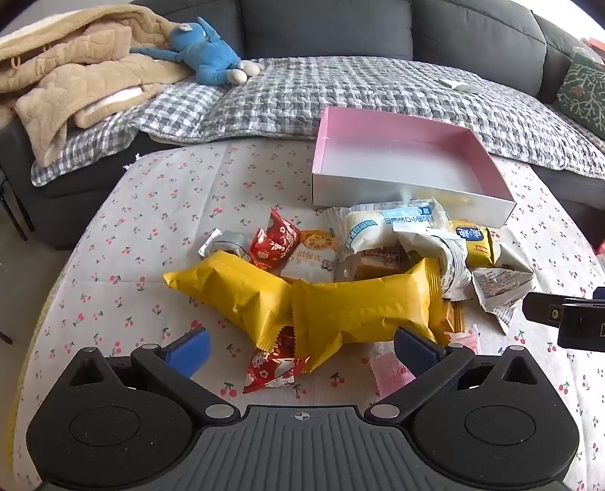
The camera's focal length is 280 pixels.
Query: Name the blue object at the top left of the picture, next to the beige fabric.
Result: A stuffed toy
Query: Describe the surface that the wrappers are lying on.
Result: They are on a table covered with a white cloth with a small cherry print.
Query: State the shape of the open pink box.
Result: Rectangular
Query: In this photo, does the spot at (385, 227) lie less than 200 mm from the point the shot was taken from? Reply YES or NO.
Result: NO
Query: nearer the camera? the red wrapper at (272, 372) or the pink box at (488, 158)
Result: It looks like the red wrapper is nearer.
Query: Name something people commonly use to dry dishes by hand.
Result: A dish towel
